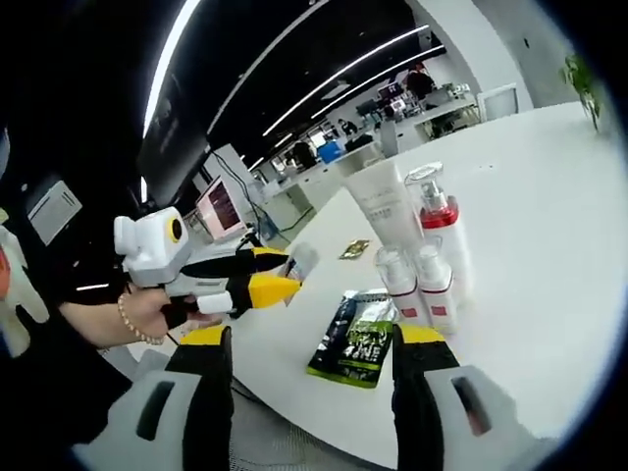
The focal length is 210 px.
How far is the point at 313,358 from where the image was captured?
0.269 meters

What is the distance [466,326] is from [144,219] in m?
0.360

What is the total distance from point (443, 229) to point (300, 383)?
26.5 centimetres

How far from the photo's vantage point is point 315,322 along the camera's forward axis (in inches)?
13.51

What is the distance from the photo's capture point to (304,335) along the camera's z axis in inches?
12.93

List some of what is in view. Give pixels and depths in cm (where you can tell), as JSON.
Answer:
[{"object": "black-and-green sachet", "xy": [358, 345], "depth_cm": 24.4}, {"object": "silver sachet", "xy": [300, 260]}]

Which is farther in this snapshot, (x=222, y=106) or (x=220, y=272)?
(x=222, y=106)

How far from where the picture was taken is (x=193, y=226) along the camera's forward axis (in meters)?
4.752

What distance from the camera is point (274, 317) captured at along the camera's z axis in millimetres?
430

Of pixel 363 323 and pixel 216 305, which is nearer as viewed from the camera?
pixel 216 305

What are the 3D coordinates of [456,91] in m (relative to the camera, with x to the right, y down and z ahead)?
(3.281, -3.258, 2.915)

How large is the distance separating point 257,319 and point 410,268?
40.0 centimetres

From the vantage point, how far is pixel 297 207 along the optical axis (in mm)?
3963

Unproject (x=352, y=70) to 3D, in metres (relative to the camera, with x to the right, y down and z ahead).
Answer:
(1.039, -4.137, 3.859)

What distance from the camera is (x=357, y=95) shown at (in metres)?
4.497

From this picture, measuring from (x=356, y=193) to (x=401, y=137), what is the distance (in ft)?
7.213

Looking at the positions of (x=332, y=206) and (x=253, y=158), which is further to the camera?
(x=253, y=158)

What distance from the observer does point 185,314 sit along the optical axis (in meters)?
0.213
